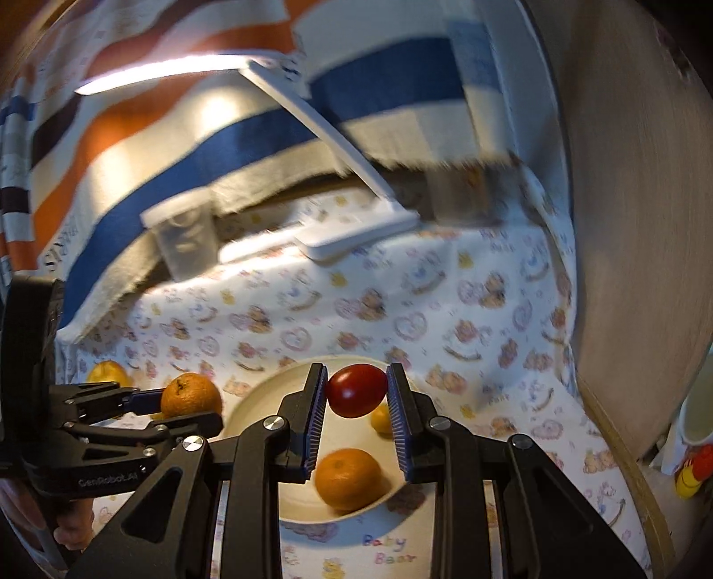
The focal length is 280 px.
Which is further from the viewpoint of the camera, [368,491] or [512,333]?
[512,333]

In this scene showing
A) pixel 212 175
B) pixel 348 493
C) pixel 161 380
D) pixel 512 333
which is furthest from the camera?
pixel 161 380

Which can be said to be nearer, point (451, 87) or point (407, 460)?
point (407, 460)

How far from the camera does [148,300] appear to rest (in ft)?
0.99

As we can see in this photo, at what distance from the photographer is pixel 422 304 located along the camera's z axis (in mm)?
282

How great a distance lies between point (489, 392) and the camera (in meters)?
0.27

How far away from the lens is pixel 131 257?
0.899ft

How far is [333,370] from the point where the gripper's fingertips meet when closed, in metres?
0.18

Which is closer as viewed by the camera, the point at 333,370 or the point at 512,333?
the point at 512,333

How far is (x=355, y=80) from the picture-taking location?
0.18m

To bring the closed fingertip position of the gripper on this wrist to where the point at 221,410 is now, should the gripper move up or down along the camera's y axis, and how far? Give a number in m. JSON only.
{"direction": "down", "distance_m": 0.042}

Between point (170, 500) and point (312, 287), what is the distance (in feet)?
0.80

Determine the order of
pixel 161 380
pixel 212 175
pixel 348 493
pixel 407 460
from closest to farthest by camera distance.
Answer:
pixel 407 460 → pixel 348 493 → pixel 212 175 → pixel 161 380

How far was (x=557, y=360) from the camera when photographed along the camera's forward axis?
26.0cm

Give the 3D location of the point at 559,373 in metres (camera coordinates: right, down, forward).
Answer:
(0.240, 0.087, 0.249)

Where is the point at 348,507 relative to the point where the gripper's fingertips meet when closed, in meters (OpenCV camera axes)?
(-0.006, 0.102, 0.016)

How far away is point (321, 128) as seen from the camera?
0.23 meters

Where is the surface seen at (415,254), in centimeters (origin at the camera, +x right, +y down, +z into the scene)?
(5.8, -4.5, 26.1)

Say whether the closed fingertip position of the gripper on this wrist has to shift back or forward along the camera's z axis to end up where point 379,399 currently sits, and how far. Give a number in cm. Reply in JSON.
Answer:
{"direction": "back", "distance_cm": 1.8}

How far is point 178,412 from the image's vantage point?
0.14 metres

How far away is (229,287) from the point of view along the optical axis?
0.940 feet

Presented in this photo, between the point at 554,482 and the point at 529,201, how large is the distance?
30.7cm

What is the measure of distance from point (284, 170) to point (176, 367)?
1.075 ft

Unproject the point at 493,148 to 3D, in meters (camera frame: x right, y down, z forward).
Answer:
(0.098, -0.110, 0.157)

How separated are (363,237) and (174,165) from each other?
0.31m

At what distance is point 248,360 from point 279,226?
18.9 centimetres
